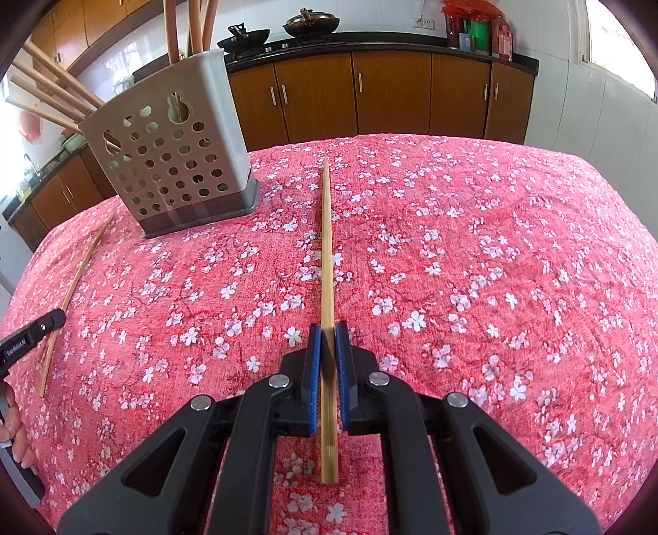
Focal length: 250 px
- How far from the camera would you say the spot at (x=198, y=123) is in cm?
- Looks like 14.0 cm.
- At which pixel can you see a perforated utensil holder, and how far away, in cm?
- (x=173, y=165), 16.0 cm
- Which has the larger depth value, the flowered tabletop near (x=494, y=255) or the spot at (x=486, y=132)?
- The spot at (x=486, y=132) is further.
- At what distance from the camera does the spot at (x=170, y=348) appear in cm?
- Estimated at 12.7 cm.
